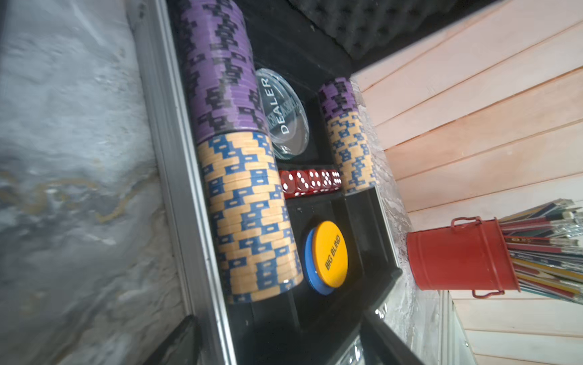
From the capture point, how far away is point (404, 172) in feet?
1.537

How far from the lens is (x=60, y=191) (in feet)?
0.263

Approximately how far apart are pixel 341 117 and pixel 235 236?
5.76 inches

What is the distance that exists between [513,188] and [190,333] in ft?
1.703

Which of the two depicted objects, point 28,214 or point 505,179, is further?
point 505,179

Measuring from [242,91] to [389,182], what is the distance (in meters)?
0.359

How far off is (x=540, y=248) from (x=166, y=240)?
15.19 inches

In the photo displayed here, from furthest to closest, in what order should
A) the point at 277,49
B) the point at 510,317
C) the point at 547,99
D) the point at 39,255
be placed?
the point at 510,317
the point at 547,99
the point at 277,49
the point at 39,255

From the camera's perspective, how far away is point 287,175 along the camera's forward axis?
0.135 metres

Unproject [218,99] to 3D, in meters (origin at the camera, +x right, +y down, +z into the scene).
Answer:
(-0.030, -0.031, 0.092)

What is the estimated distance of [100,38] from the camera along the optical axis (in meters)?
0.106

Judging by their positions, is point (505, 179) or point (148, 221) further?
point (505, 179)

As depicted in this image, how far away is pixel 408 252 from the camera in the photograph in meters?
0.366

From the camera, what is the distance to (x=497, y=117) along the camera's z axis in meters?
0.379

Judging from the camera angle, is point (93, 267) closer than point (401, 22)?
Yes

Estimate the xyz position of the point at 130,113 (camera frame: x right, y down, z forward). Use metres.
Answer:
(-0.077, -0.031, 0.106)

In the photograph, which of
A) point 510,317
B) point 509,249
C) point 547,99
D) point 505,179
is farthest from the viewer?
point 510,317

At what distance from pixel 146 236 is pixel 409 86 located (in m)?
0.460

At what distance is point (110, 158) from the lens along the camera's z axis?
0.095 meters

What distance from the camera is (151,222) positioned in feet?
0.328

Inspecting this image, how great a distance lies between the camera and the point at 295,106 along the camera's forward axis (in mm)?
165

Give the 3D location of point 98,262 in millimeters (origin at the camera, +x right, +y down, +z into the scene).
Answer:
(-75, 29, 82)

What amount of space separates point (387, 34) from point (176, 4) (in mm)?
172
